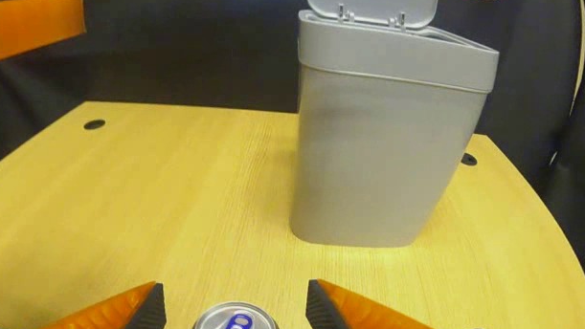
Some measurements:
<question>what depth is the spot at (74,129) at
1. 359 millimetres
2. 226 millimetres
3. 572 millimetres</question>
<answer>3</answer>
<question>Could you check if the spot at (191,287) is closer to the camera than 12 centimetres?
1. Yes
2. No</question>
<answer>2</answer>
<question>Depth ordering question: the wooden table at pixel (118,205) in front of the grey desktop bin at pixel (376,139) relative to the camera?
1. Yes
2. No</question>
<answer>2</answer>
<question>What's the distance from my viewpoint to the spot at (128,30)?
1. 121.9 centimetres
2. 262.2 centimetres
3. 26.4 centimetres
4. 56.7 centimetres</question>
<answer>4</answer>
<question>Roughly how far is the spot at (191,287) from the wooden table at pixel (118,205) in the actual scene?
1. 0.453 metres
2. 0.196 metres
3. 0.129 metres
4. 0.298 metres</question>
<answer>2</answer>
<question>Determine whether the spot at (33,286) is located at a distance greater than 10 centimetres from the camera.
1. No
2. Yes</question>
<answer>2</answer>
